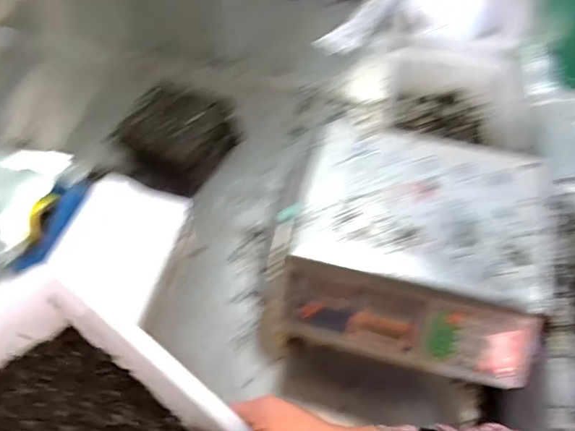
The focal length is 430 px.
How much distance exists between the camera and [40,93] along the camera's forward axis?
47.74 inches

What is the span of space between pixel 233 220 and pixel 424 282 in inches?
17.52

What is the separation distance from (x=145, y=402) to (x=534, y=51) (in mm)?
1710

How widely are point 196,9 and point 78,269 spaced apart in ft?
3.160

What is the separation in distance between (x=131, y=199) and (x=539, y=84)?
1.509 m

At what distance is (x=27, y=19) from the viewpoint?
140.9cm

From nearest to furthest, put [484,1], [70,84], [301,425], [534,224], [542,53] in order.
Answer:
[301,425]
[534,224]
[484,1]
[70,84]
[542,53]

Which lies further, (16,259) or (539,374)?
(16,259)

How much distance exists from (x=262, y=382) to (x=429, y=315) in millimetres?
302

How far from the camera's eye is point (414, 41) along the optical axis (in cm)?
105.9

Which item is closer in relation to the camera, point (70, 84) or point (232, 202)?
point (232, 202)

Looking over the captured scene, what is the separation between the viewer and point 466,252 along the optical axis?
54.2 cm

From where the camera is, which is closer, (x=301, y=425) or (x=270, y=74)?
(x=301, y=425)

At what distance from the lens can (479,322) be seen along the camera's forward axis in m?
0.535

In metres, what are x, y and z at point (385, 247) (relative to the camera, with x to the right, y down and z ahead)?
(0.127, 0.042, 0.560)

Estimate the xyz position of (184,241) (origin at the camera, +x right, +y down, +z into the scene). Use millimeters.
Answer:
(-195, 50, 832)

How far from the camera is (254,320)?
792mm

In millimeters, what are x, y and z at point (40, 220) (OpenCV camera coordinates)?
(-438, 10, 784)

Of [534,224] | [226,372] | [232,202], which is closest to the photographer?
[534,224]

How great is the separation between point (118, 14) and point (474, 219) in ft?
4.365

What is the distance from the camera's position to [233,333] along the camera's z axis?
0.798m

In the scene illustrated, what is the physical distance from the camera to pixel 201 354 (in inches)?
31.55

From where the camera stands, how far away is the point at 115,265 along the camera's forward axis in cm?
77.3
